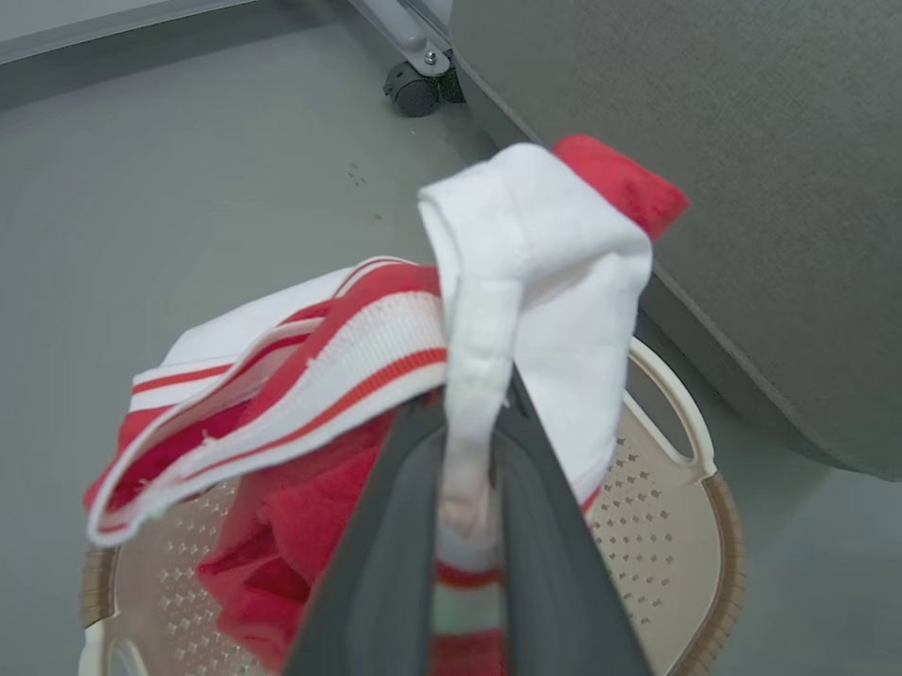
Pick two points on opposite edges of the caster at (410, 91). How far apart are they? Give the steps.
Real size: about 6.7 cm
Opposite edges: (388, 78), (436, 107)
Apparent size = sqrt((436 - 388)^2 + (107 - 78)^2) = 56 px
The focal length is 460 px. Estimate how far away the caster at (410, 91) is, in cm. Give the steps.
Distance from the camera = focal length * real size / apparent size = 460 * 6.7 / 56 = 55.0 cm
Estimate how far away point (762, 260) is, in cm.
30.3
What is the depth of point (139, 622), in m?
0.198
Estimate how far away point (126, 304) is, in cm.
43.7
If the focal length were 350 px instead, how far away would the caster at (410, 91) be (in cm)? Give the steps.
Distance from the camera = focal length * real size / apparent size = 350 * 6.7 / 56 = 41.9 cm
